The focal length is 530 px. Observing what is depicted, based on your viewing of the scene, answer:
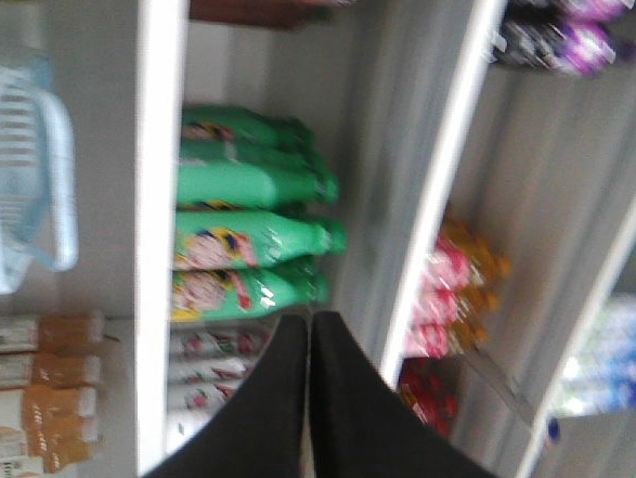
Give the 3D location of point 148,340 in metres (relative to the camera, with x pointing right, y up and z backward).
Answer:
(-0.167, -0.101, -0.536)

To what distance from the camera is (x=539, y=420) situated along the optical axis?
2.842 ft

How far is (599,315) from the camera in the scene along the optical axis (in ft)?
2.780

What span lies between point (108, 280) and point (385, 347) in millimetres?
533

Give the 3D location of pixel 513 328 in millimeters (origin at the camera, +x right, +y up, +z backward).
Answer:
(322, -149, -907)

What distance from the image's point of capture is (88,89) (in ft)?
2.646

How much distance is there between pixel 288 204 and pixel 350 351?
1.849ft

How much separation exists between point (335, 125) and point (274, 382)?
32.14 inches

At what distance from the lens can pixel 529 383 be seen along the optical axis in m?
0.878

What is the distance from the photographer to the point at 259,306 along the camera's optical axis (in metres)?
0.655

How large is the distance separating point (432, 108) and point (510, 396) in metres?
0.578

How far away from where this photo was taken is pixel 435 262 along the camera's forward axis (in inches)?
30.14

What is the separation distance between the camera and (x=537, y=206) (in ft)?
2.762

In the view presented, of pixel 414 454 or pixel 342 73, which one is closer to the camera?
pixel 414 454

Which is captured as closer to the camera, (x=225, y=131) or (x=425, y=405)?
(x=225, y=131)

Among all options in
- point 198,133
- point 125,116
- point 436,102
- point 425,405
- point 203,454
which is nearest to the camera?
point 203,454

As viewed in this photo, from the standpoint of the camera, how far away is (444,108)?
0.533 meters

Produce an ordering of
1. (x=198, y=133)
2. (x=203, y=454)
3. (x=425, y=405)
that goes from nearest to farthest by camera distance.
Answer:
(x=203, y=454), (x=198, y=133), (x=425, y=405)

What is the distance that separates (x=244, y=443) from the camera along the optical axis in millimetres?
71

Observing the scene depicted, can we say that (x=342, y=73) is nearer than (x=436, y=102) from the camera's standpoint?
No

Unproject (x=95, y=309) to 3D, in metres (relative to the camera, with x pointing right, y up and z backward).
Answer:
(-0.402, -0.127, -0.979)

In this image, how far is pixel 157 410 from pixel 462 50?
481 mm

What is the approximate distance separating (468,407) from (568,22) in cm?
71.7
